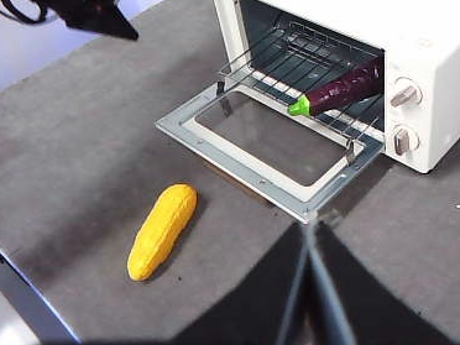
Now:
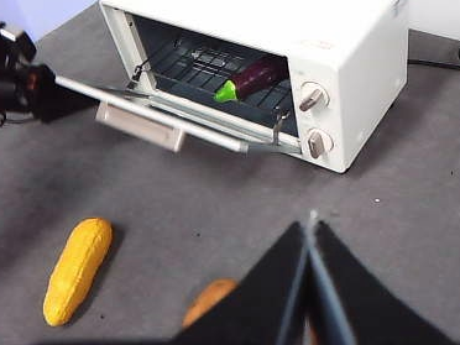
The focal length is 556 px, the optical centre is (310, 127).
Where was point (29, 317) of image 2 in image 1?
[114, 268]
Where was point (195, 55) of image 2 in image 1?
[291, 38]
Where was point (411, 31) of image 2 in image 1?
out of view
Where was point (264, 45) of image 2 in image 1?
[361, 35]
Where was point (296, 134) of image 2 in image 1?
[382, 128]
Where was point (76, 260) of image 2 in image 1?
[161, 221]
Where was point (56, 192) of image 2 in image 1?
[148, 155]
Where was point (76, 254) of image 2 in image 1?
[162, 216]
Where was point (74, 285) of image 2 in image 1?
[158, 244]
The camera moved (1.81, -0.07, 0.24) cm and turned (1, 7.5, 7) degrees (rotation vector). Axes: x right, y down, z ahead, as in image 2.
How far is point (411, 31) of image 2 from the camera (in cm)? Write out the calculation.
Match in image 1: out of view, so can't triangulate
Depth by eye ≈ 97.0 cm
